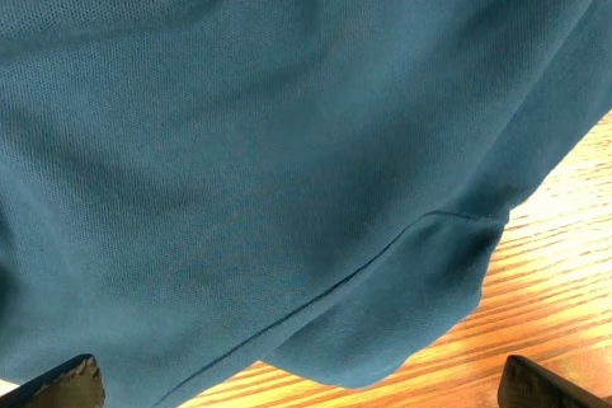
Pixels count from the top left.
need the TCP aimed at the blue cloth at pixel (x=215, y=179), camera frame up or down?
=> up
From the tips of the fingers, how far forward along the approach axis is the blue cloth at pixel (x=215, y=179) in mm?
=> 102
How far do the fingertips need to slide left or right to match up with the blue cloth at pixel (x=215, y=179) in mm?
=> 38 to the left
